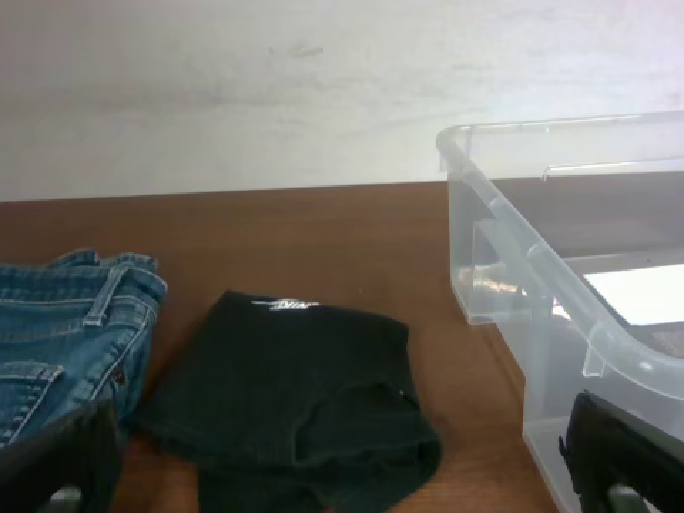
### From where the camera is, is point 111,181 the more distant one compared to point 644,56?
Yes

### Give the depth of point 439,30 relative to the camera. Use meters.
About 0.543m

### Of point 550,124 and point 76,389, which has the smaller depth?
Point 76,389

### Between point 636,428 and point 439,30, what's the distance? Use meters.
About 0.558m

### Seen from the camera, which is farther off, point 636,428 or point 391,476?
Point 391,476

